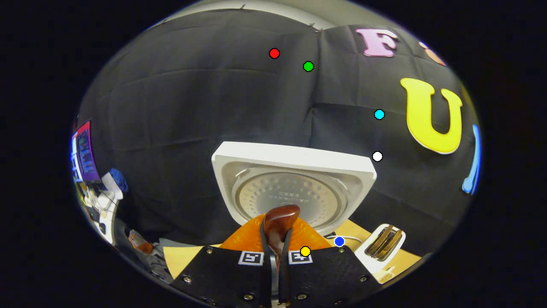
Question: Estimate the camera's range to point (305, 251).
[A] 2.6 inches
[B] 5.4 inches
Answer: [A] 2.6 inches

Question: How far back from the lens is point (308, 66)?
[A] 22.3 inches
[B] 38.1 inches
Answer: [A] 22.3 inches

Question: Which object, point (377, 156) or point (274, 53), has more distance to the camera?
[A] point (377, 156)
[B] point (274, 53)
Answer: [B] point (274, 53)

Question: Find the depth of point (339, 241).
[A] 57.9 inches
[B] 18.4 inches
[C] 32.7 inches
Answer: [B] 18.4 inches

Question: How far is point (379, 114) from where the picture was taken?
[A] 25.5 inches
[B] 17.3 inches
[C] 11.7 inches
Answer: [B] 17.3 inches

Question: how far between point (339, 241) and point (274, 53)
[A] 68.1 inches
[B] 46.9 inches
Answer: [B] 46.9 inches

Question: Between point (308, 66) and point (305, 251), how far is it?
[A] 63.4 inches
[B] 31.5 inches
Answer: [B] 31.5 inches

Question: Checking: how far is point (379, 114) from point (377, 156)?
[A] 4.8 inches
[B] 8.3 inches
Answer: [B] 8.3 inches

